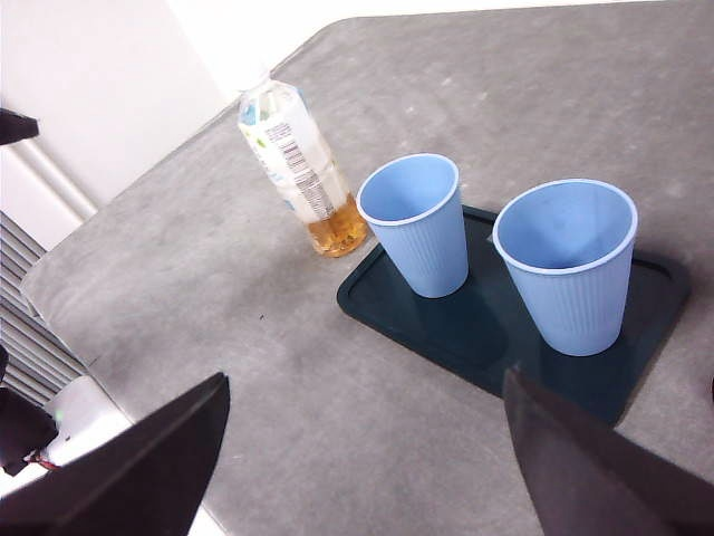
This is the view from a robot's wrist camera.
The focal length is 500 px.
Operator: Need to move the gripper away from the bottle at (276, 123) — which way sideways should it go?
Robot: right
Operator: For moving the bottle at (276, 123) to the tray at (476, 332), state the direction in the image: up or down.
Robot: down
Operator: If the robot picked up the tray at (476, 332), would it need to carry it left or right to reach the bottle at (276, 123)?
Robot: left
